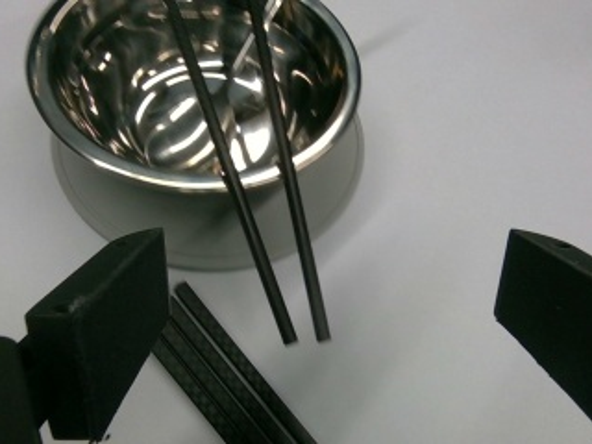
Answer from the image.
Input: What distance separates the spot at x=285, y=272 from the camera?
[A] 186 millimetres [B] 93 millimetres
Output: A
Input: Depth reading at the steel bowl at x=91, y=139?
[A] 144 millimetres [B] 67 millimetres
Output: A
Input: Along the camera's optical axis, how much farther is the spot at x=398, y=80 than the spot at x=550, y=424?
[A] 162 millimetres [B] 21 millimetres [C] 41 millimetres [D] 82 millimetres
Output: D
Input: what is distance between the steel bowl at x=91, y=139 and the spot at x=47, y=356
[A] 34 millimetres [B] 59 millimetres [C] 177 millimetres [D] 102 millimetres
Output: D
Input: Out of the spot at x=47, y=356 and the spot at x=391, y=391, which is closer in?
[A] the spot at x=47, y=356 [B] the spot at x=391, y=391
Output: A
Input: In this picture, how far from the camera is the spot at x=424, y=261?
[A] 131 millimetres [B] 305 millimetres [C] 200 millimetres [D] 465 millimetres
Output: C
